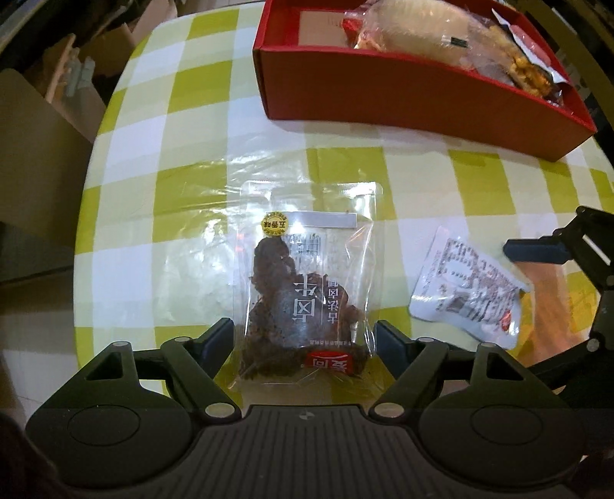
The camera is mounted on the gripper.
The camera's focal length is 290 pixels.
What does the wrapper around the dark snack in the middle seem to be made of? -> Clear plastic
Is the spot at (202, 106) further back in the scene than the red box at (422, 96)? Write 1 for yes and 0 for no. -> 1
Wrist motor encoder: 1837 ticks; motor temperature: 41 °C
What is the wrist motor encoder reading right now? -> The wrist motor encoder reads 1837 ticks.
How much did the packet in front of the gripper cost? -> Can't tell from the photo
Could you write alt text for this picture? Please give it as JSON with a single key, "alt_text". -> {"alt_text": "A black gripper reaches toward a clear packet with dark contents on a checked tablecloth, with another small packet to the right and a red box of items behind."}
